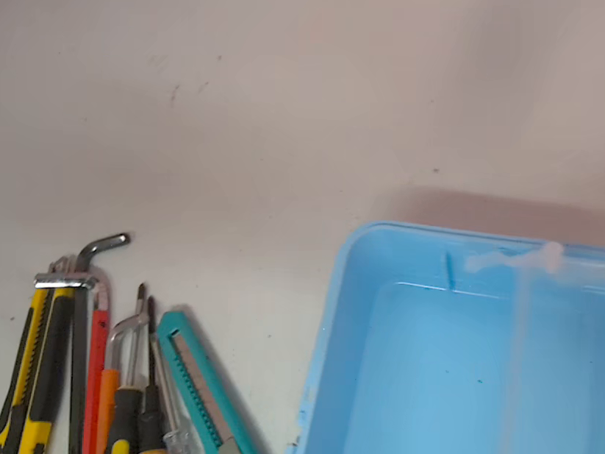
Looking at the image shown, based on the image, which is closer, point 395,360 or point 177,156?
point 395,360

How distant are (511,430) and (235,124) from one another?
305mm

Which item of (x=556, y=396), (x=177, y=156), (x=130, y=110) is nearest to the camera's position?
(x=556, y=396)

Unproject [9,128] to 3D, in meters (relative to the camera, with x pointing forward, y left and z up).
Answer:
(0.519, 0.272, 0.083)

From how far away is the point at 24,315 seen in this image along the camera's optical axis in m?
0.424

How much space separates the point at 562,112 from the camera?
0.337 metres

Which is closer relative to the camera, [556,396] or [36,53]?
[556,396]

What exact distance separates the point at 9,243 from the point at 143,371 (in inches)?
7.23

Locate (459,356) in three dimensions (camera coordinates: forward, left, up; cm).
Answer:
(29.3, -9.9, -7.6)

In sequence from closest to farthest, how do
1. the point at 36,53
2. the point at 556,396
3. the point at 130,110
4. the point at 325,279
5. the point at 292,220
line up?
the point at 556,396
the point at 325,279
the point at 292,220
the point at 130,110
the point at 36,53

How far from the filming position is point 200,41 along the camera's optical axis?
0.482m

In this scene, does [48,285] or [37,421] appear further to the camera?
[48,285]

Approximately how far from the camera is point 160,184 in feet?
1.415

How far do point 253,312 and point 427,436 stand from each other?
146 millimetres

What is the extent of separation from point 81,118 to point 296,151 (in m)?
0.219

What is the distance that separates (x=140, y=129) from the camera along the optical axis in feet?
1.520

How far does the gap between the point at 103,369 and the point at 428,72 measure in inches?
12.61

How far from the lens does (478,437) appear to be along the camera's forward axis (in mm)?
271

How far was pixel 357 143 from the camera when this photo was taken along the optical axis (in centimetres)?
38.3

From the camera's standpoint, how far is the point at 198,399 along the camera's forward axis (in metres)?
0.336

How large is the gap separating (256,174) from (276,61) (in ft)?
0.333

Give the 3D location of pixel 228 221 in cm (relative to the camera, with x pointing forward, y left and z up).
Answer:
(39.5, 5.5, 0.2)

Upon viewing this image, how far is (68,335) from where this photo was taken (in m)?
0.398
